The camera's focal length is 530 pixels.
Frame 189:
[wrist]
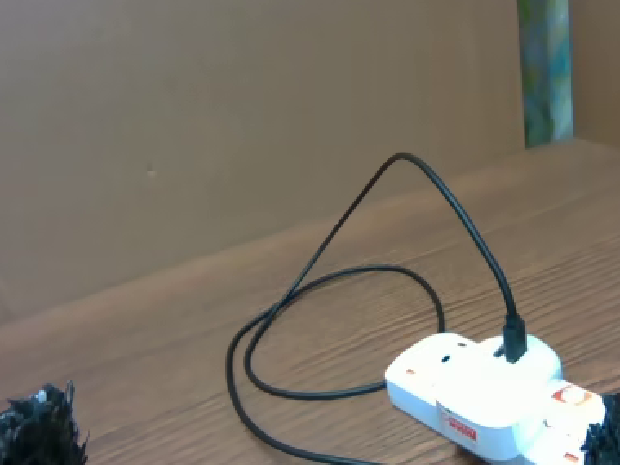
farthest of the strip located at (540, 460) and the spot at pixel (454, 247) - The spot at pixel (454, 247).
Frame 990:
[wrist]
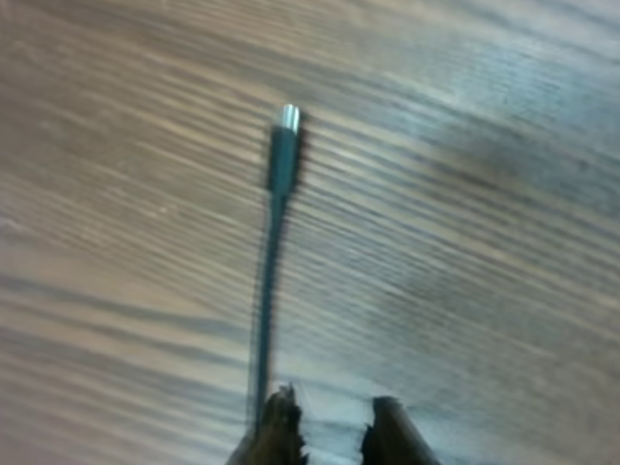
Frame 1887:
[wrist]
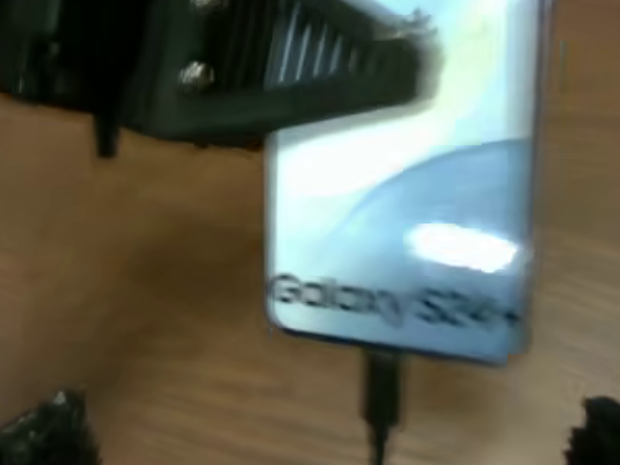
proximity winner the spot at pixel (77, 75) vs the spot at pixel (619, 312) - The spot at pixel (77, 75).
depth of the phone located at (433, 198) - 130 millimeters.
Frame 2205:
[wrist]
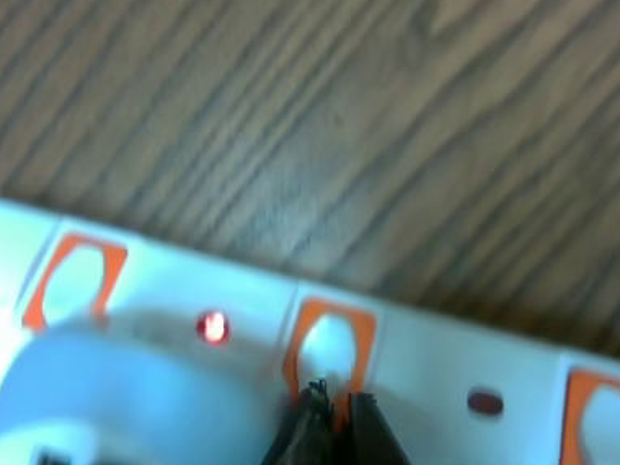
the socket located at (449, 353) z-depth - 101 millimeters.
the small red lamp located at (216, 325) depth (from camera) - 106 millimeters.
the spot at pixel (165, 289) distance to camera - 109 millimeters.
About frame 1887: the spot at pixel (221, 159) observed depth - 456 millimeters.
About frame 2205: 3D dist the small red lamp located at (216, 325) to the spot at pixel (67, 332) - 29 millimeters.
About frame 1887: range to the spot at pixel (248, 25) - 142 millimeters.
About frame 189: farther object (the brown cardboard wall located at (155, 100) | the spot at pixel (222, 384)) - The brown cardboard wall located at (155, 100).
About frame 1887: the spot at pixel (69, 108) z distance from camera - 146 millimeters.
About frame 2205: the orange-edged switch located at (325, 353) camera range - 103 millimeters.
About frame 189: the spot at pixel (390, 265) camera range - 515 millimeters.
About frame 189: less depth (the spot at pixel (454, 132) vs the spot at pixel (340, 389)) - The spot at pixel (340, 389).
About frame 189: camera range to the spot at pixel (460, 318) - 412 millimeters.
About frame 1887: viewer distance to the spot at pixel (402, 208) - 134 millimeters.
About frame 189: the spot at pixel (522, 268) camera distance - 454 millimeters.
